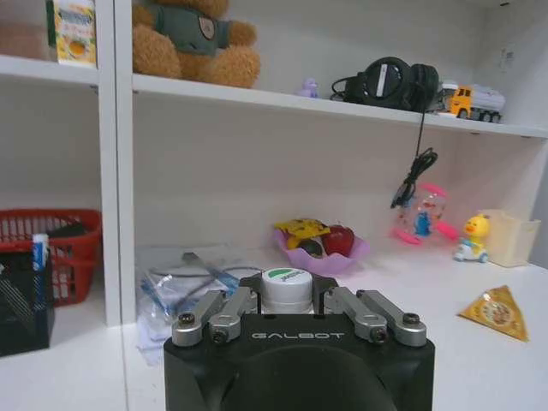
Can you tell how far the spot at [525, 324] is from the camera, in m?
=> Estimated at 0.562 m.
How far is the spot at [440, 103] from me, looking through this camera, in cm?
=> Estimated at 74.2 cm.
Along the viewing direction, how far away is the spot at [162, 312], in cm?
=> Around 48.0 cm.
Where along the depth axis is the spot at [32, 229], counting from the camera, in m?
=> Looks like 0.584 m.
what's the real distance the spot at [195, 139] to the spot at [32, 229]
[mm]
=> Around 335 mm, point to point.
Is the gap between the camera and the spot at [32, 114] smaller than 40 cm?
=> no
